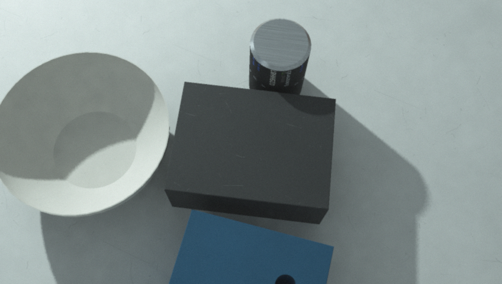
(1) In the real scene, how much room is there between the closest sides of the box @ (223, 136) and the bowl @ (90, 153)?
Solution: 0.3 inches
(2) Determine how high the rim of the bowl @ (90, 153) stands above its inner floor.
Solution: 2.7 inches
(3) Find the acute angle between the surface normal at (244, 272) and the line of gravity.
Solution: 0 degrees
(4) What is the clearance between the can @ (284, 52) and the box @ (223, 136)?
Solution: 0.5 inches
